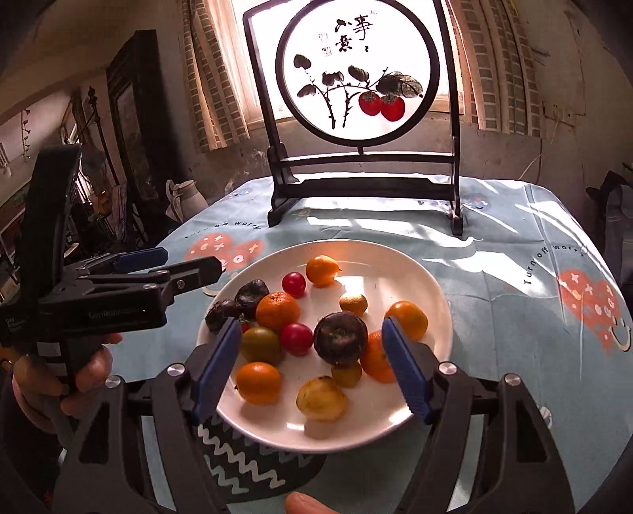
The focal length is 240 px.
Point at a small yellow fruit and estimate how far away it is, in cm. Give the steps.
Pixel: (350, 302)
Endpoints: (340, 298), (367, 307)
Size in pixels = √((367 − 340)² + (307 − 298)²) = 28 px
Physical size ≈ 3.0 cm
Distance from the camera = focal length × physical size ÷ size in pixels = 240 × 3.0 ÷ 28 = 25.7 cm
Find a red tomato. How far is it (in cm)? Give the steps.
Pixel: (295, 338)
Endpoints: (283, 329), (310, 347)
Size in pixels = √((310 − 283)² + (347 − 329)²) = 32 px
Physical size ≈ 3.0 cm
Distance from the camera = focal length × physical size ÷ size in pixels = 240 × 3.0 ÷ 32 = 22.5 cm
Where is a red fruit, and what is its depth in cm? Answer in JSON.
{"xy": [392, 106], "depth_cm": 31.7}
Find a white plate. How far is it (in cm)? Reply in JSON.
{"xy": [379, 272], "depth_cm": 29.1}
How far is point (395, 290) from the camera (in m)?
0.267
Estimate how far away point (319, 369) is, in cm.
21.0
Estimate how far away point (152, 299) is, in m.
0.094
